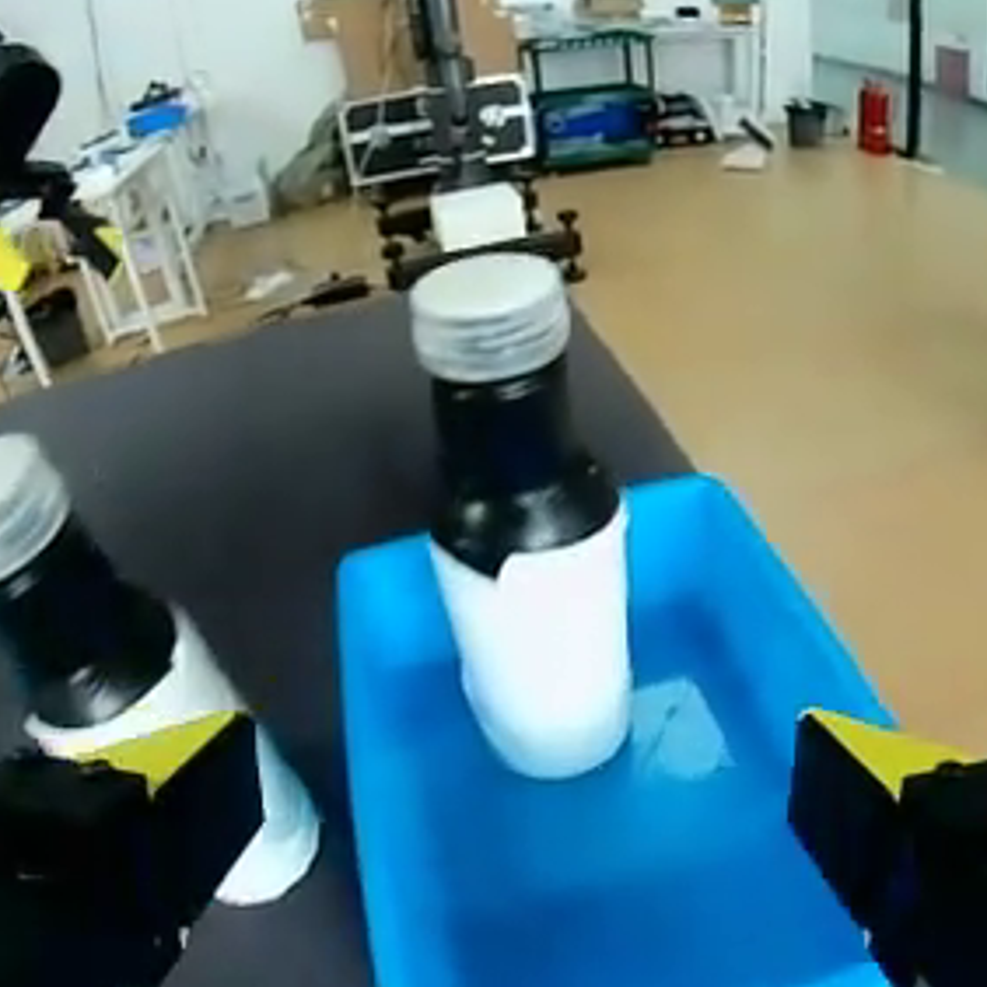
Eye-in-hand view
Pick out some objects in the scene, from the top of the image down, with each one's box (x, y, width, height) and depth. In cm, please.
red fire extinguisher: [858, 77, 34, 81]; 357.8 cm
black trash can: [784, 98, 52, 52]; 373.6 cm
black and white bottle: [410, 252, 220, 528]; 20.8 cm
black trash can: [28, 287, 63, 81]; 230.2 cm

